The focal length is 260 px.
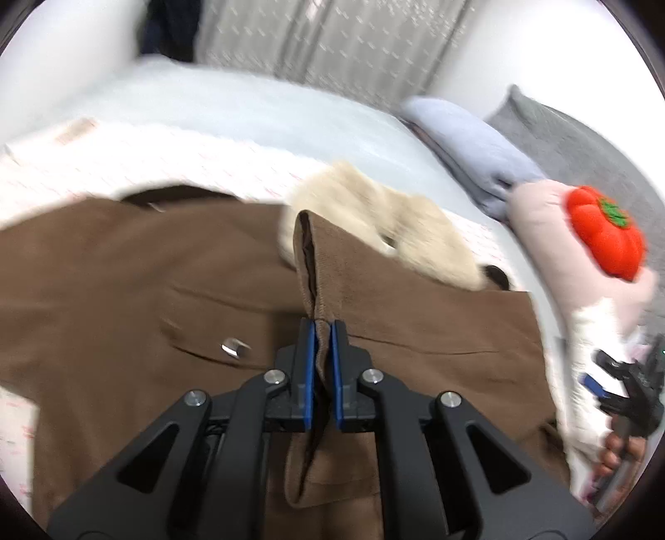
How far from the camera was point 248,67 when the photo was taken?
1538mm

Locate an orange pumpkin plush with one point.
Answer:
(607, 234)

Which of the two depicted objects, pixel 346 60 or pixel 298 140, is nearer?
pixel 298 140

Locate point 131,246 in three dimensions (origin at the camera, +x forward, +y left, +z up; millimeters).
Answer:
(175, 165, 16)

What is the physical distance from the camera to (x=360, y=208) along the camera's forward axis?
0.960ft

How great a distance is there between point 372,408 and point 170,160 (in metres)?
0.396

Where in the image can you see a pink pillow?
[548,232]

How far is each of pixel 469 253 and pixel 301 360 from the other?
0.287 meters

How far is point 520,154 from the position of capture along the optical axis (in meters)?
0.627

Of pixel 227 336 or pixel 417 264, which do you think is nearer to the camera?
pixel 227 336

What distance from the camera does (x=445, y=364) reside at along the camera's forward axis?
208 millimetres

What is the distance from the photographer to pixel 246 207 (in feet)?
0.849

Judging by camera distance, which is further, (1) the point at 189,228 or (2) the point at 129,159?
(2) the point at 129,159

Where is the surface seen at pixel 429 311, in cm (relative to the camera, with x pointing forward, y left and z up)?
(24.1, -10.6, -4.6)

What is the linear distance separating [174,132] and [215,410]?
48.7 centimetres

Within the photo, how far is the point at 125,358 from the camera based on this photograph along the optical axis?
0.122 metres

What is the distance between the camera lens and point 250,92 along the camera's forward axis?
700 millimetres

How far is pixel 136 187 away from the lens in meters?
0.252

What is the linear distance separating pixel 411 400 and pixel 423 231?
25.2cm
